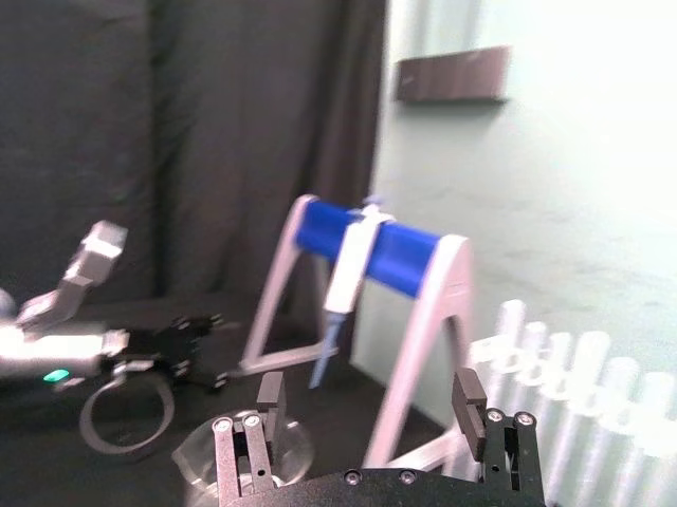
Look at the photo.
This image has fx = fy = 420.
Measured from the camera, the spot at <130, 148> is 754 millimeters away.
The distance from the camera to the spot at <144, 155> is 770 millimeters.
Seen from the camera, the spot at <181, 440> lies at a depth of 474 millimeters.
Depth-wise, of the spot at <562, 331> and the spot at <184, 370>, the nearer is the spot at <184, 370>.
Relative to the camera, the spot at <586, 195> sits at a depth of 674 millimeters.
